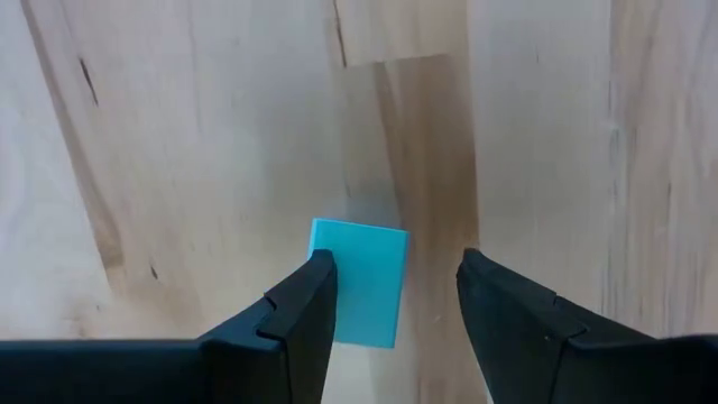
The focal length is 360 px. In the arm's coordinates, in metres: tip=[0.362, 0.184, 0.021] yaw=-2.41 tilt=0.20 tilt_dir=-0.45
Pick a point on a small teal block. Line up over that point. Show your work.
Small teal block: pixel (359, 279)
Spot straight below the gripper: (396, 269)
Error right in the image: about -0.011 m
Error up in the image: about -0.002 m
Image right, in the arm's axes = (cos(yaw), sin(yaw)) = (cos(-2.41), sin(-2.41)) = (-0.744, -0.668)
Image up, in the arm's axes = (-sin(yaw), cos(yaw)) = (0.668, -0.744)
Move = error right * image right + error up * image up = -0.011 * (-0.744, -0.668) + (-0.002) * (0.668, -0.744) = (0.007, 0.009) m
New position = tip + move = (0.362, 0.184) + (0.007, 0.009) = (0.369, 0.193) m
Length of the move = sqrt(0.007^2 + 0.009^2) = 0.011 m
Lined up to begin with (within 0.02 m)? 0.011 < 0.02, so yes
